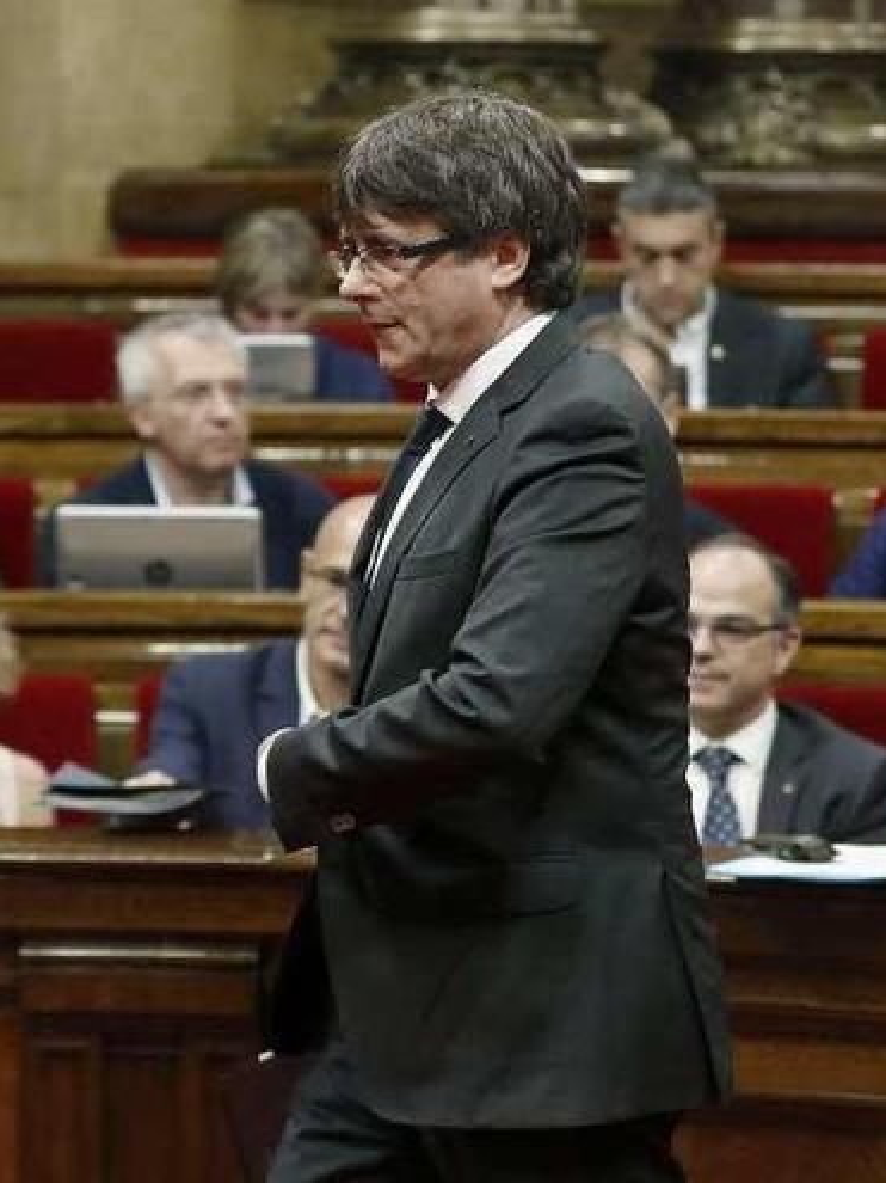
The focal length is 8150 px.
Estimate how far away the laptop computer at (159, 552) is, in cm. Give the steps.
Edge pixels: (52, 547), (265, 548)
Real size ≈ 28.7 cm
Size in the image = √((265 − 52)² + (548 − 547)²) = 213 px
Depth = focal length × real size / size in the image = 8150 × 28.7 / 213 = 1098.1 cm
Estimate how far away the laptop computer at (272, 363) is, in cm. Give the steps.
Edge pixels: (239, 341), (316, 341)
Real size ≈ 13.3 cm
Size in the image = 316 − 239 = 77 px
Depth = focal length × real size / size in the image = 8150 × 13.3 / 77 = 1407.7 cm
